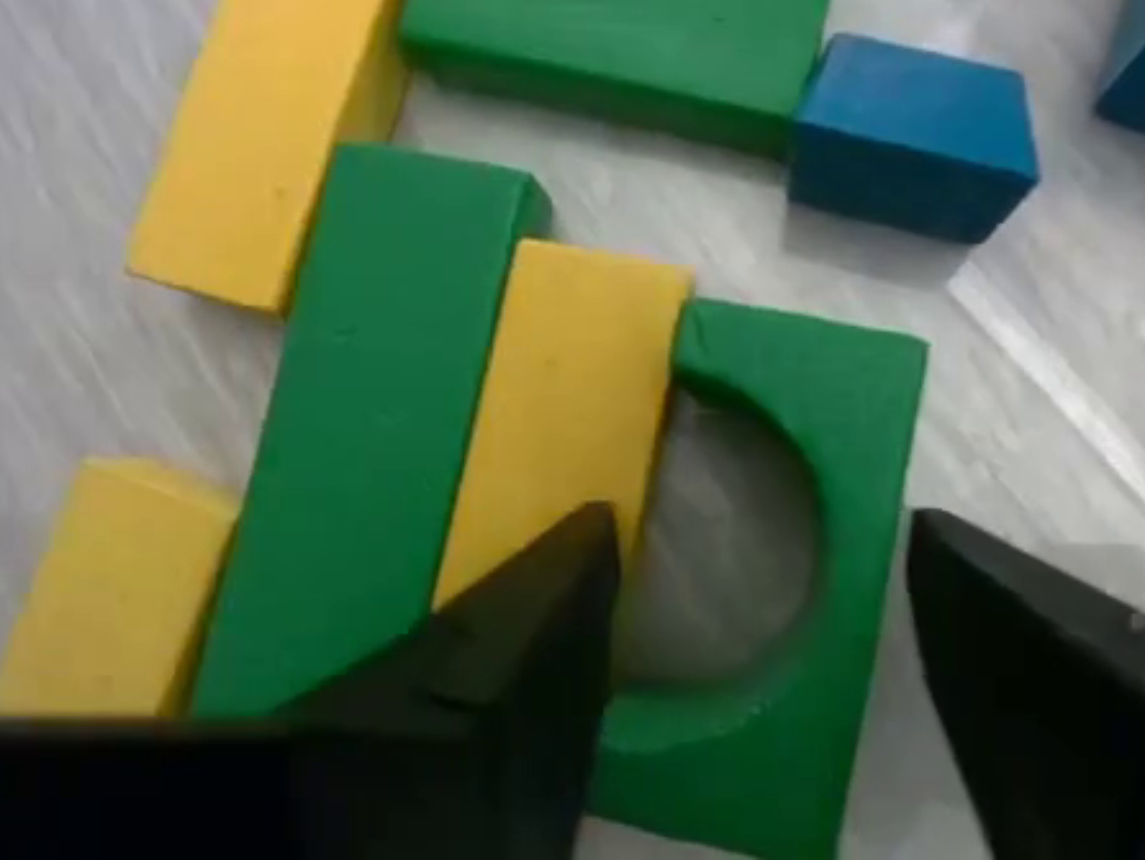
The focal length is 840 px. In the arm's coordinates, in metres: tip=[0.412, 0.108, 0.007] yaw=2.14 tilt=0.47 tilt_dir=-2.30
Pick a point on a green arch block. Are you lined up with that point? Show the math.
Green arch block: pixel (869, 481)
Spot straight below the gripper: (776, 534)
Offset right in the image ≈ 0.012 m
Offset up in the image ≈ 0.008 m
Image right, in the arm's axes = (cos(yaw), sin(yaw)) = (cos(2.14), sin(2.14)) = (-0.539, 0.842)
Image up, in the arm's axes = (-sin(yaw), cos(yaw)) = (-0.842, -0.539)
Move = offset right × image right + offset up × image up = 0.012 × (-0.539, 0.842) + 0.008 × (-0.842, -0.539) = (-0.013, 0.006) m
Target = tip + move = (0.412, 0.108) + (-0.013, 0.006) = (0.399, 0.114) m
Distance to move = √((-0.013)² + 0.006²) = 0.014 m
Lined up (within 0.02 m)? 0.014 < 0.02, so yes
